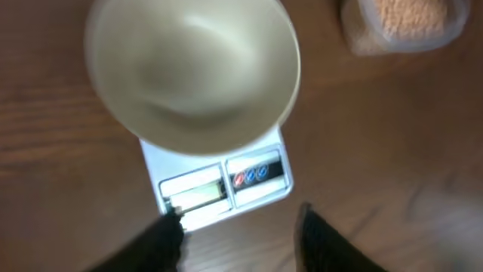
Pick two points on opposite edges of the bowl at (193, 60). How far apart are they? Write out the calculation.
True size ≈ 16.1 cm
Edge pixels: (90, 77), (299, 77)
Size in the image = 299 - 90 = 209 px
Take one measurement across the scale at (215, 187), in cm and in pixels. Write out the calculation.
True size ≈ 15.3 cm
Edge pixels: (153, 189), (286, 154)
Size in the image = √((286 - 153)² + (189 - 154)²) = 138 px
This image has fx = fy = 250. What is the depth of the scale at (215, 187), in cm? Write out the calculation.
Depth = focal length · true size / size in the image = 250 · 15.3 / 138 = 27.7 cm
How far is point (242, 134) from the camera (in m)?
0.214
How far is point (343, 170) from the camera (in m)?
0.335
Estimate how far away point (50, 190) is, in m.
0.243
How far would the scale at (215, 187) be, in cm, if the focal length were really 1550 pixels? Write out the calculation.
Depth = focal length · true size / size in the image = 1550 · 15.3 / 138 = 171.8 cm
